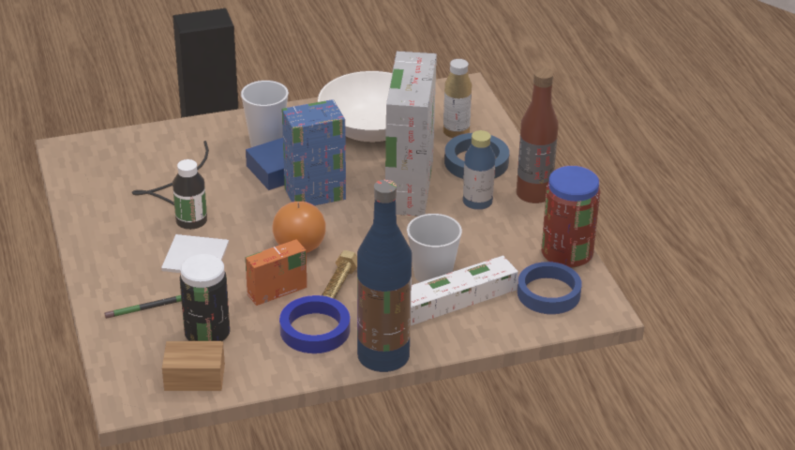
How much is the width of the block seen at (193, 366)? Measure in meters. Around 0.09 m across.
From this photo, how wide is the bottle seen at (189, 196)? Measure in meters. Just about 0.05 m.
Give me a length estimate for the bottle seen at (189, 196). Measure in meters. That's around 0.11 m.
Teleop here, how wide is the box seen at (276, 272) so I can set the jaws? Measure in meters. Looks like 0.09 m.
